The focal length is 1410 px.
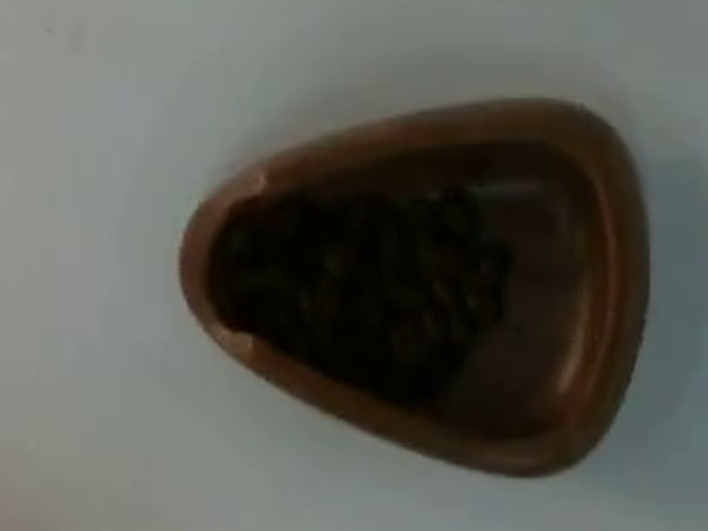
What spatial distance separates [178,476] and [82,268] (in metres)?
0.049

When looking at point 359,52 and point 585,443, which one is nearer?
point 585,443

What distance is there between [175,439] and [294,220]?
56 mm

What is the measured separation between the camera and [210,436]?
0.311 m

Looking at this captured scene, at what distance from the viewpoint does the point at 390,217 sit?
0.298 m

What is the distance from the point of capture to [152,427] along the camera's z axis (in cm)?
31.3

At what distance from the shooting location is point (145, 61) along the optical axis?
0.319m

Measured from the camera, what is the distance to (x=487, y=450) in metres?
0.282

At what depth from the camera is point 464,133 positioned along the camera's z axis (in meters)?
0.286

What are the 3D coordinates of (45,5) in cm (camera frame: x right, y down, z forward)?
(-6.5, -5.5, 32.3)

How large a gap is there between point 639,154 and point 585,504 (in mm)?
76

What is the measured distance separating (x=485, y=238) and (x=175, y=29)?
8.1cm

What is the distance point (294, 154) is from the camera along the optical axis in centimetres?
29.3

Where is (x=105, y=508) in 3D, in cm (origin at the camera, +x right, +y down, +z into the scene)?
(-5.4, 5.3, 31.3)

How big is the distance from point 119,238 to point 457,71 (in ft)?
0.267

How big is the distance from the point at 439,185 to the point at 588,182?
33 millimetres

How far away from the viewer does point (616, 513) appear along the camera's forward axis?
29.9cm

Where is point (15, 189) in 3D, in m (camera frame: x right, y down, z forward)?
(-0.072, -0.016, 0.321)

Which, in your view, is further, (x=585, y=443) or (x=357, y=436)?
(x=357, y=436)

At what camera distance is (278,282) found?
0.973 ft

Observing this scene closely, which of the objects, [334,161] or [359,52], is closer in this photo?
[334,161]
